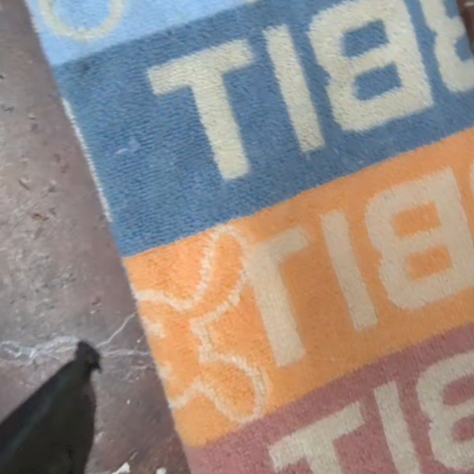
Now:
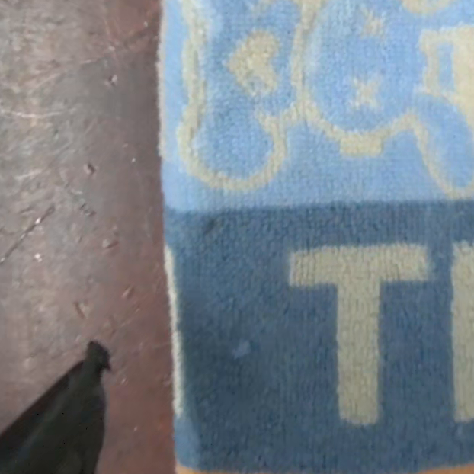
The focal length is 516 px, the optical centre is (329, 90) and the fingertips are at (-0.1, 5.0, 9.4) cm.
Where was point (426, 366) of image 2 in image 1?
[271, 121]
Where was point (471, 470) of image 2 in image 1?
[328, 186]
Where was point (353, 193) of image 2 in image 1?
[180, 17]
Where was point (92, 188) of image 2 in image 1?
[6, 91]
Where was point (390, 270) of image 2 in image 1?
[224, 62]
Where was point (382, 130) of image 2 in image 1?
out of view
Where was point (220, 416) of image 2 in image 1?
[136, 204]
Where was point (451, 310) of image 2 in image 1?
[275, 76]
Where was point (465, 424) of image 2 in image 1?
[312, 153]
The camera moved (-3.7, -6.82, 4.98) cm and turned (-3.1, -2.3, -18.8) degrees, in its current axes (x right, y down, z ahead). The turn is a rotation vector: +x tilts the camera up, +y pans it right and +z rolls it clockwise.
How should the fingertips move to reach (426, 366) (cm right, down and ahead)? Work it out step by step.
Same point in image 1: (271, 121)
Lens distortion: small
With the camera's turn undone = (271, 121) rotated by (3.1, 2.3, 18.8) degrees = (289, 77)
Shift in y = 77 - 366 = -289 px
Pixels from centre = 77 - 90 = -13 px
Depth = (focal length * move down - pixels from centre * move ahead) / shift = (516 * (-6.82) - (-13) * 4.98) / (-289) = (-3519.12 - (-64.74)) / (-289) = -3454.38 / (-289) = 12.0 cm
Right of the camera ≈ 2.3 cm
Down from the camera ≈ 6.0 cm
Offset = (right, down, depth) - fingertips = (2.3, 6.0, 12.0) - (-0.1, 5.0, 9.4) = (2.4, 1.0, 2.6) cm
Between the fingers? no
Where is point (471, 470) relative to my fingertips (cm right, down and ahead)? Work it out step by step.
Same point in image 1: (328, 186)
Lens distortion: small
With the camera's turn undone = (328, 186) rotated by (3.1, 2.3, 18.8) degrees = (322, 156)
Shift in y = 156 - 470 = -314 px
Pixels from centre = 156 - 90 = 66 px
Depth = (focal length * move down - pixels from centre * move ahead) / shift = (516 * (-6.82) - 66 * 4.98) / (-314) = (-3519.12 - 328.68) / (-314) = -3847.8 / (-314) = 12.3 cm
Right of the camera ≈ 3.4 cm
Down from the camera ≈ 8.5 cm
Offset = (right, down, depth) - fingertips = (3.4, 8.5, 12.3) - (-0.1, 5.0, 9.4) = (3.5, 3.5, 2.9) cm
Between the fingers? no
